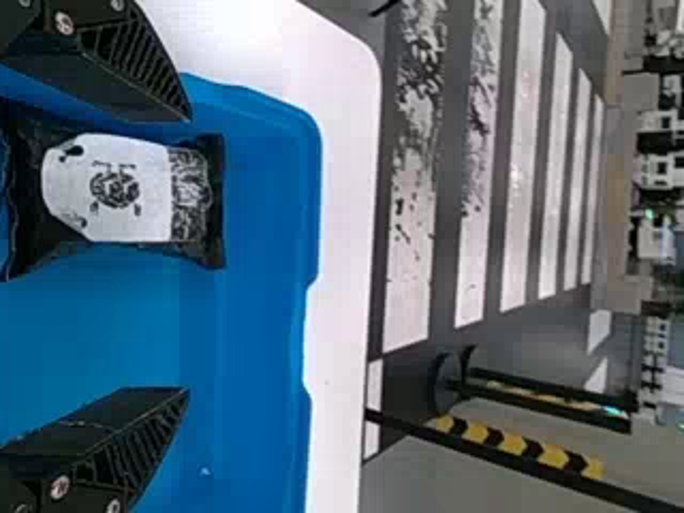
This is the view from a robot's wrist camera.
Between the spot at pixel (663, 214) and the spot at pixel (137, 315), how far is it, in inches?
382.1 inches.

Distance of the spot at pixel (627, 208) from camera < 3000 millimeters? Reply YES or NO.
NO.

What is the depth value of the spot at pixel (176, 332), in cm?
34.6 centimeters.

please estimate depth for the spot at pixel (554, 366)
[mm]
4518 millimeters.

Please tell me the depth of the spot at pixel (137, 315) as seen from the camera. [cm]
32.0 centimeters.

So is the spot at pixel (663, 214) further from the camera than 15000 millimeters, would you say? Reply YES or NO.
NO.

